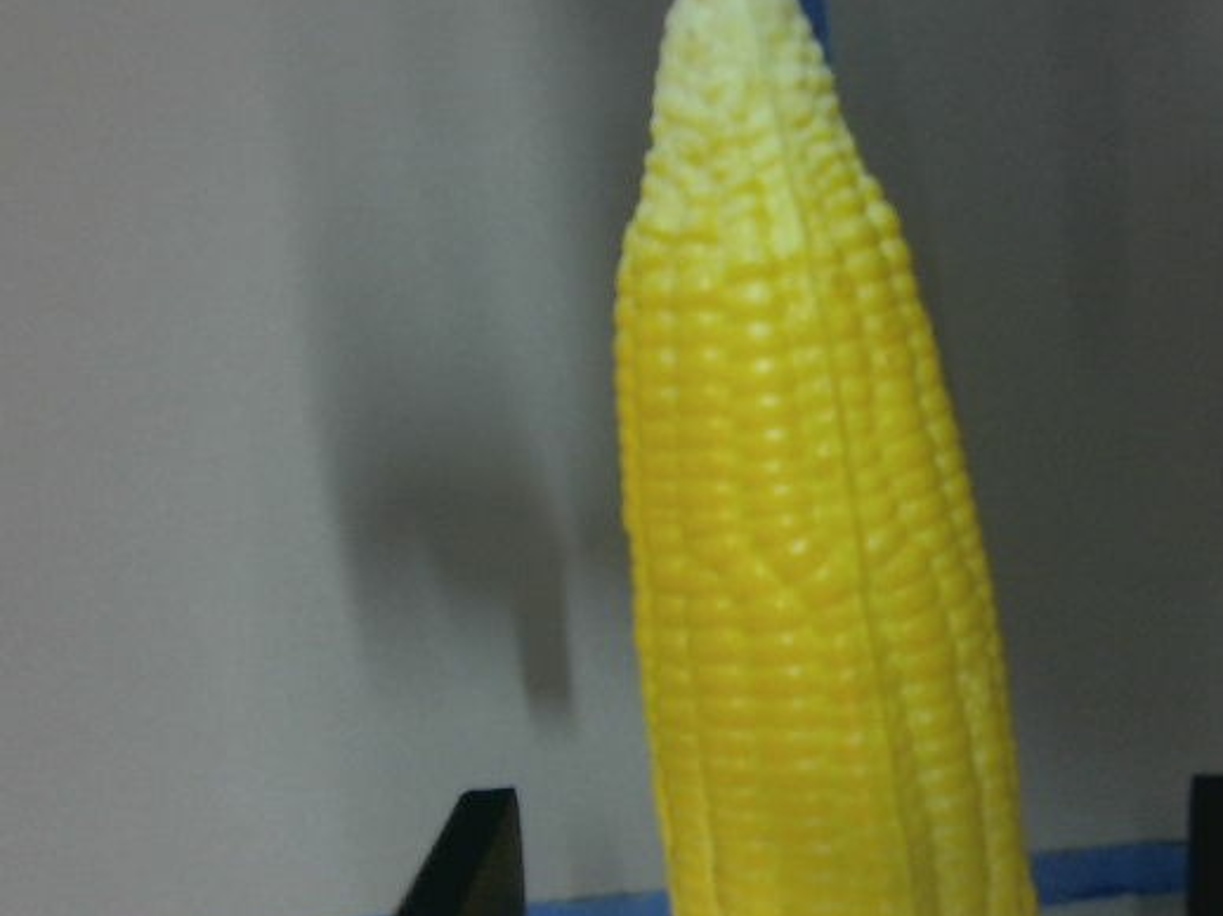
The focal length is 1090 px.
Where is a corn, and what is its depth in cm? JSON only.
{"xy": [815, 612], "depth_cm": 12.8}
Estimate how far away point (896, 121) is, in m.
0.161
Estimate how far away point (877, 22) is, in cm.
15.8
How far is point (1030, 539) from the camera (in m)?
0.174
